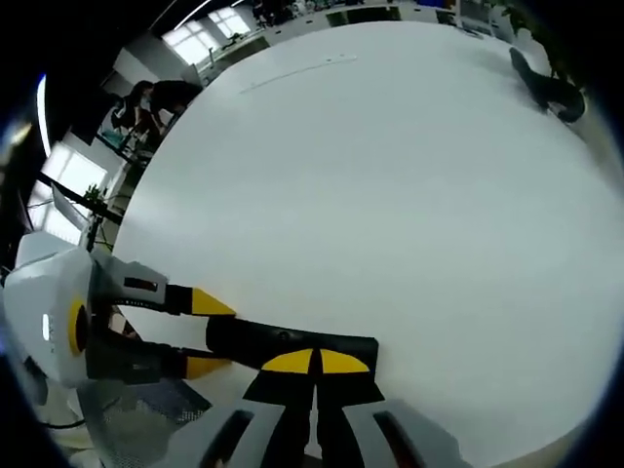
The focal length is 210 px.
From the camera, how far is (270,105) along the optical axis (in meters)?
0.286

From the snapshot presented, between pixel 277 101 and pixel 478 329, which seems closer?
pixel 478 329

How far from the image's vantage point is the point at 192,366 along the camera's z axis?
0.127 meters

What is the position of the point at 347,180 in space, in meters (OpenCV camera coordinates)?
(0.031, -0.064, 0.179)

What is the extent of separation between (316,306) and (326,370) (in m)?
0.073

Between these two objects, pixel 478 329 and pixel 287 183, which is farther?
pixel 287 183

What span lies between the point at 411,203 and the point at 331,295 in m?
0.097

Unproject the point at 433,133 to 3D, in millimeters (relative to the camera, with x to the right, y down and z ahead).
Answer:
(123, -122, 161)

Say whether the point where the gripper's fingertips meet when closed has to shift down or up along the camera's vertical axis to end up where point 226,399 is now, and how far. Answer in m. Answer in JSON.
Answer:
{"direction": "down", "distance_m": 0.092}

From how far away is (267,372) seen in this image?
7.5 cm

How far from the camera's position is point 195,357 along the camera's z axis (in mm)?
132

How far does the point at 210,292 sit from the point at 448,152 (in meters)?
0.281

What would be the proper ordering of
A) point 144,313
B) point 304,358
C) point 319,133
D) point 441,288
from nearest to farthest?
point 304,358, point 441,288, point 319,133, point 144,313

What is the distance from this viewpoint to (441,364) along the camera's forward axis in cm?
10.6

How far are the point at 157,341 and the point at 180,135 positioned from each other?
0.570m

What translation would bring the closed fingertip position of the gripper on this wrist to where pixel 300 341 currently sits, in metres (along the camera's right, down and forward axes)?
(-0.021, 0.010, 0.011)

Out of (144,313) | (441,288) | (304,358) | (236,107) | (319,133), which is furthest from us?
(236,107)

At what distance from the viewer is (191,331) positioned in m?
0.195

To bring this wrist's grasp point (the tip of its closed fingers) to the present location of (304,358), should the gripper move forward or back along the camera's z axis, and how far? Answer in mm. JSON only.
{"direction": "back", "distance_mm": 34}

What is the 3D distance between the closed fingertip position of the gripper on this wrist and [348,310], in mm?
25

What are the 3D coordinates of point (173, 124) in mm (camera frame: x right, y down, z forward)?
(-1358, -1226, 1354)

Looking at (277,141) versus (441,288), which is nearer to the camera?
(441,288)

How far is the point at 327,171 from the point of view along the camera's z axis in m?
0.191

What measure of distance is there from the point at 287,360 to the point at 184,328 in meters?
0.186

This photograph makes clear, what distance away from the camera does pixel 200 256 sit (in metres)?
0.223

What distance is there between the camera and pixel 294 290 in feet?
0.540

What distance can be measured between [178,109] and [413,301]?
7.403ft
